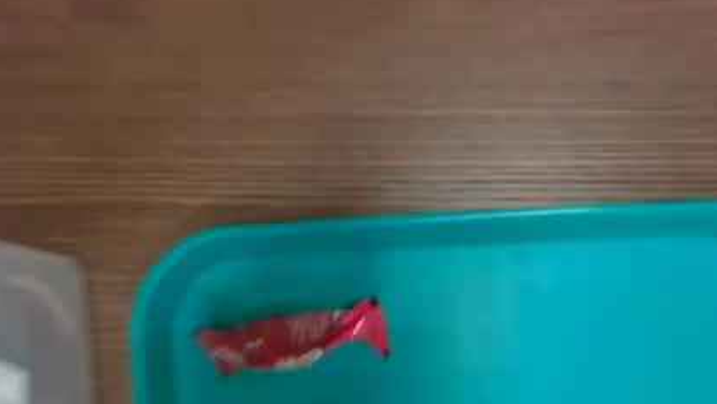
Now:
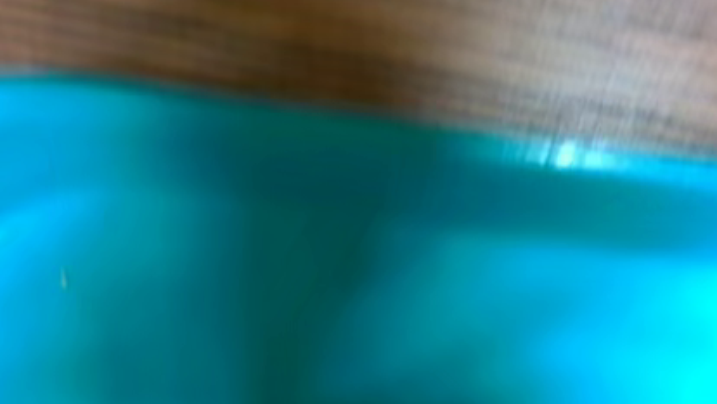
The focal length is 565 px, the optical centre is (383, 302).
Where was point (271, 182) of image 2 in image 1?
[290, 253]
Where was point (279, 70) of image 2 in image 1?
[288, 219]
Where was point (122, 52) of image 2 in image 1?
[239, 222]
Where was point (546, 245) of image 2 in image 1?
[381, 257]
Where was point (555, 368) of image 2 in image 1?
[395, 298]
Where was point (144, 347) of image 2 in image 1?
[252, 319]
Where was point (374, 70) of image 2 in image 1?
[317, 214]
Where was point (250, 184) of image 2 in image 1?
[283, 255]
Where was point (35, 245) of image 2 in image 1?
[212, 289]
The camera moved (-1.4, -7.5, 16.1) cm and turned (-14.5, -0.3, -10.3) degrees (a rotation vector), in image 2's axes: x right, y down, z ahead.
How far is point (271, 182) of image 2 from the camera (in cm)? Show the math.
Same point in image 1: (290, 253)
Lens distortion: small
With the camera's turn undone = (290, 253) rotated by (14.5, 0.3, 10.3) degrees = (312, 86)
Disparity in y = 86 - 182 = -96 px
Pixels from centre = 86 - 302 = -216 px
Depth = (focal length × move down - pixels from centre × move ahead) / disparity = (565 × (-7.5) - (-216) × 16.1) / (-96) = (-4237.5 - (-3477.6)) / (-96) = -759.9 / (-96) = 7.9 cm
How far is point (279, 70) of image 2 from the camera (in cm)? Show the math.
Same point in image 1: (288, 219)
Lens distortion: small
With the camera's turn undone = (288, 219) rotated by (14.5, 0.3, 10.3) degrees = (315, 48)
Disparity in x = 315 - 279 = 36 px
Pixels from centre = 315 - 383 = -68 px
Depth = (focal length × move right - pixels from centre × move ahead) / disparity = (565 × (-1.4) - (-68) × 16.1) / 36 = (-791 - (-1094.8)) / 36 = 303.8 / 36 = 8.4 cm
